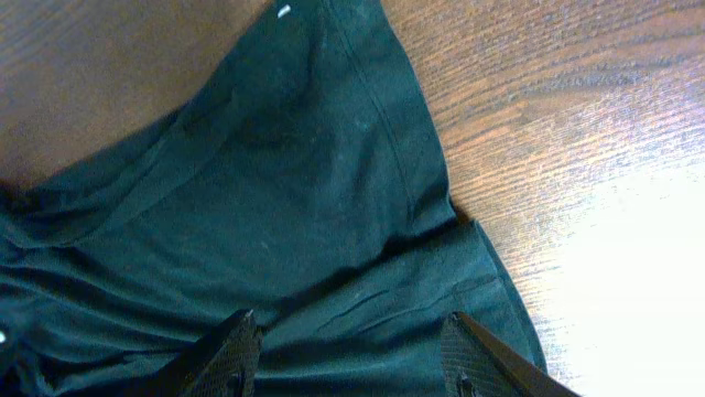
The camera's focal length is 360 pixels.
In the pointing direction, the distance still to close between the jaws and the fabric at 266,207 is 12 cm.
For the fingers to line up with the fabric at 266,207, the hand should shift 5 cm left.
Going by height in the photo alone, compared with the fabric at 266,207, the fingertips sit lower.
